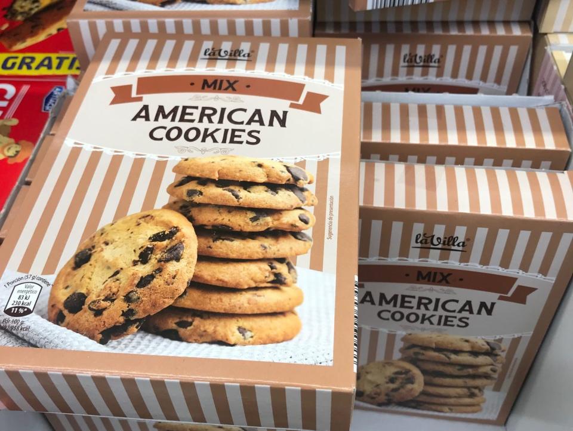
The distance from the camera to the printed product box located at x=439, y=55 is 56 centimetres.
